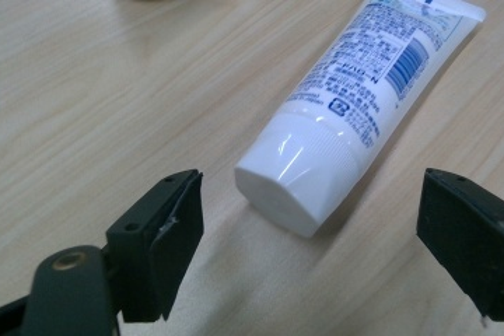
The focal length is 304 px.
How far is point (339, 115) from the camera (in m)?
0.099
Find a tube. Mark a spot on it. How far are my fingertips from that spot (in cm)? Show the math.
Where the fingertips would meet: pixel (309, 185), depth: about 11.2 cm
Tube: pixel (356, 105), depth: about 10.2 cm
Forward = object depth - fingertip depth = 10.2 - 11.2 = -1.0 cm
Right of the fingertips: about 1.5 cm
Down from the fingertips: about -2.7 cm
Total distance = sqrt(forward^2 + right^2 + down^2) = sqrt((-1.0)^2 + 1.5^2 + (-2.7)^2) = 3.2 cm
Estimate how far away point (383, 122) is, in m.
0.107
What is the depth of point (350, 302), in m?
0.112
